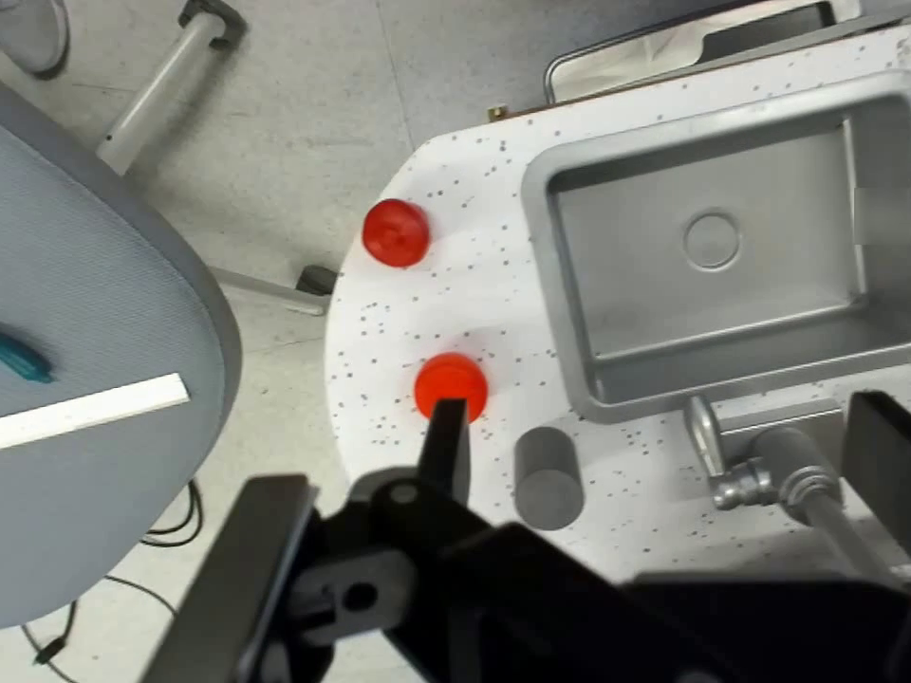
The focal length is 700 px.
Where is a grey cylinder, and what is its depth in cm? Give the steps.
Pixel: (548, 477)
Opposite edges: (514, 479), (581, 479)
Apparent span = 581 - 514 = 67 px
Real span ≈ 4.0 cm
Depth = focal length × real span / apparent span = 700 × 4.0 / 67 = 41.8 cm
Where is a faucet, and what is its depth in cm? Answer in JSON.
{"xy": [794, 470], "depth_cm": 41.0}
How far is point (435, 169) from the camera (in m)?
0.43
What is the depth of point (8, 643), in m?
1.19
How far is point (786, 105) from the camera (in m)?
0.42
